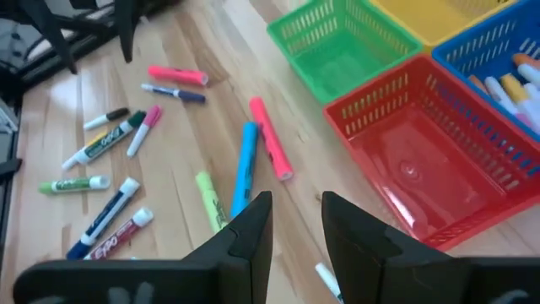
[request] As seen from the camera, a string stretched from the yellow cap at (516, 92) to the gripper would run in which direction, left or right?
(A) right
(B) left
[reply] B
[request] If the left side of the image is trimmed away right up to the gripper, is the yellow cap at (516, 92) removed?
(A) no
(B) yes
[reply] A
